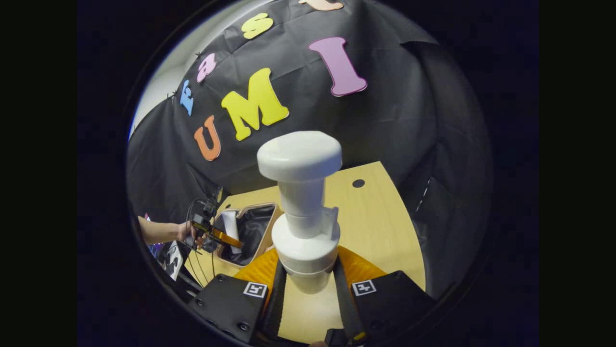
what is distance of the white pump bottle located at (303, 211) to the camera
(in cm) Roughly 7.5 cm.
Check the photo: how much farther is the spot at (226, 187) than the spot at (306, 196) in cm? Around 102.0 cm, I think.
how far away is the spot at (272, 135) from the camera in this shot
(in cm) 76.5 cm.
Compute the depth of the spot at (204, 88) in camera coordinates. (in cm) Close to 59.9 cm.
